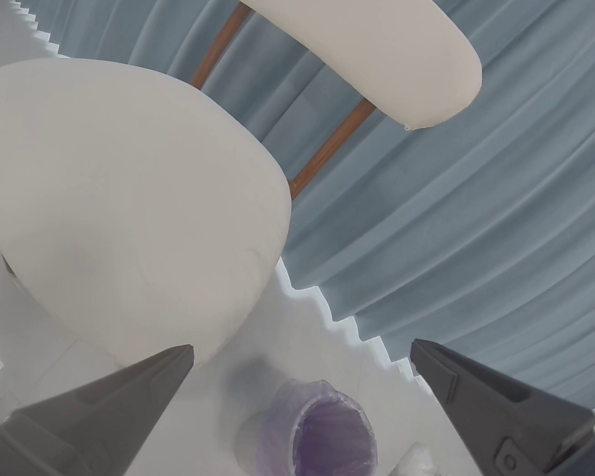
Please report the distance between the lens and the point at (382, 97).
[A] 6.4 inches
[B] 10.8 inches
B

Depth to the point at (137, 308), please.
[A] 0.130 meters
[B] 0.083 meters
A

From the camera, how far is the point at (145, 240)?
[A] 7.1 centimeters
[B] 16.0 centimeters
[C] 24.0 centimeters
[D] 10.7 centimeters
B

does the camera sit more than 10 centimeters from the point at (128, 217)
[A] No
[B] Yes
B

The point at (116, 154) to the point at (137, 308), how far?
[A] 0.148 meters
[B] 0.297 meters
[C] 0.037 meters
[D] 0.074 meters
A

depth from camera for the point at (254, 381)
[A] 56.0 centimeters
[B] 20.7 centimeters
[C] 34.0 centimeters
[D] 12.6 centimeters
A

